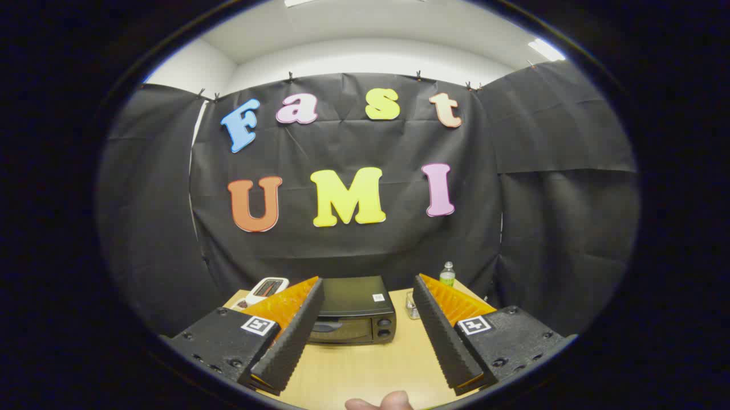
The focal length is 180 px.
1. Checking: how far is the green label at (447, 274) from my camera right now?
Depth: 619 millimetres.
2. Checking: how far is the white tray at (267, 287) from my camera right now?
Depth: 540 millimetres.
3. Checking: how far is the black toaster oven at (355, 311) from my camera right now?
Depth: 407 millimetres.
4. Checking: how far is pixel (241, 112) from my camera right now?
Depth: 715 millimetres.
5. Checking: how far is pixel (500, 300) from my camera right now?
Depth: 852 millimetres.
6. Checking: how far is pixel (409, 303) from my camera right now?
Depth: 611 millimetres.
